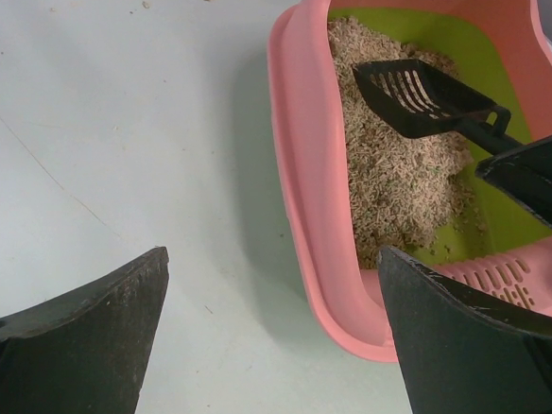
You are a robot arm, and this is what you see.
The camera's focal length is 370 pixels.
Prompt: Quick one: fingertip distance to the black slotted scoop in cm? Reply in plain English.
Response: I'd put it at 26.5cm.

